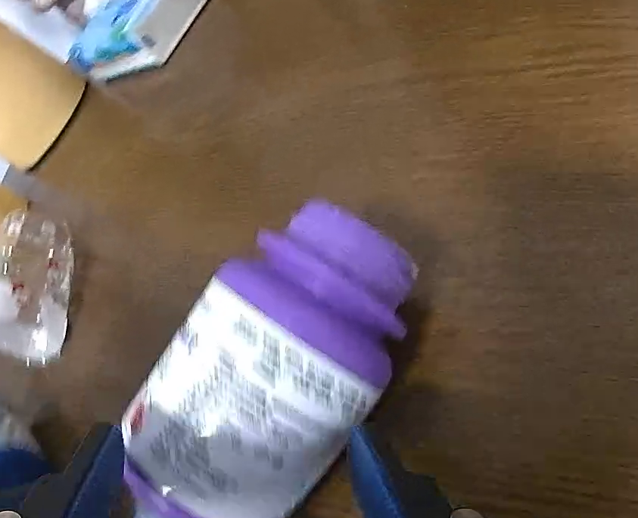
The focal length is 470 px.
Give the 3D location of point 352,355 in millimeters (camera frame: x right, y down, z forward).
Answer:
(9, 24, 116)

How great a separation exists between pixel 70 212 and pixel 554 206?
13.84 inches

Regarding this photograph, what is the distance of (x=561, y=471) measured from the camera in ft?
0.371

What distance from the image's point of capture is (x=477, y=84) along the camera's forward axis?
7.46 inches

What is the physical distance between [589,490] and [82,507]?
0.432 ft

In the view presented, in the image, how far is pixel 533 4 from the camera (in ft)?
0.629

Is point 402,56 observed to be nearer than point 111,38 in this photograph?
Yes

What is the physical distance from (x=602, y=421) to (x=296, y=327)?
0.096m

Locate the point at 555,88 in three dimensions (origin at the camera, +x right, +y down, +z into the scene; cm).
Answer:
(10.1, -7.2, 16.8)

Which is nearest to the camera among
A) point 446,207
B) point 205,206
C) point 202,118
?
point 446,207

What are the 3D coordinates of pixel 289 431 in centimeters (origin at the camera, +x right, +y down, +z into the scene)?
(-0.7, 4.3, 11.2)

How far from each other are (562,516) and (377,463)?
6.7 cm

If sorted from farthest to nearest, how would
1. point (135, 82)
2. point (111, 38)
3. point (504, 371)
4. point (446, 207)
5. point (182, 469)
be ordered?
point (135, 82)
point (111, 38)
point (446, 207)
point (504, 371)
point (182, 469)

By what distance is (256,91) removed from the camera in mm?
273

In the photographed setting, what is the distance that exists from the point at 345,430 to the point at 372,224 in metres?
0.090

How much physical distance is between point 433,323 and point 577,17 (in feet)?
0.541

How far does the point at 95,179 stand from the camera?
1.132 ft

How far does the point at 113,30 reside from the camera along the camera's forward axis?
346mm

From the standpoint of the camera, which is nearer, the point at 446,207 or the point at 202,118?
the point at 446,207

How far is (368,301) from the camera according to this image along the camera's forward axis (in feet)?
0.397

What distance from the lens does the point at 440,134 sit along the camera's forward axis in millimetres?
188

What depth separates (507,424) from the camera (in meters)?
0.128

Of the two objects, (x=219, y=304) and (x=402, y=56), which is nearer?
(x=219, y=304)
